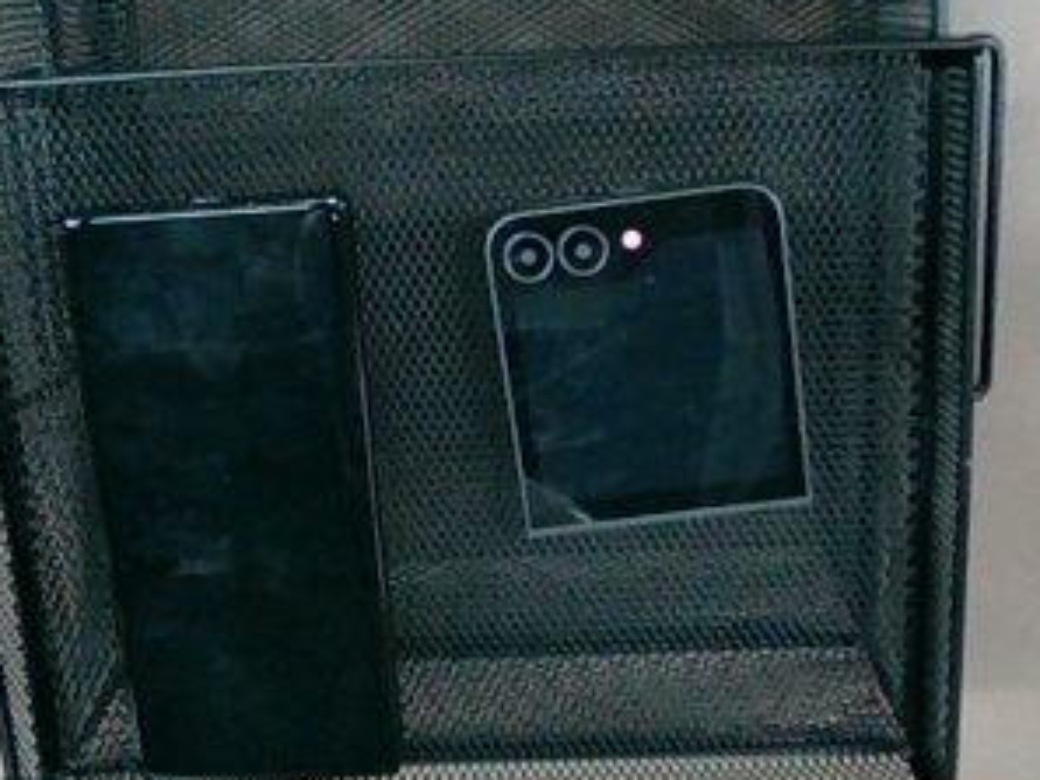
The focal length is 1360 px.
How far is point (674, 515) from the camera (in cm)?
34.4
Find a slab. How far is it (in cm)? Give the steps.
Position in the image: (232, 484)
Edge pixels: (99, 508), (367, 482)
Apparent size = √((367 - 99)² + (508 - 482)²) = 269 px
True size ≈ 6.8 cm
Distance from the camera = focal length × true size / apparent size = 1360 × 6.8 / 269 = 34.4 cm
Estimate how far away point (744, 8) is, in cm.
44.3
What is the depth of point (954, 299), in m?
0.33
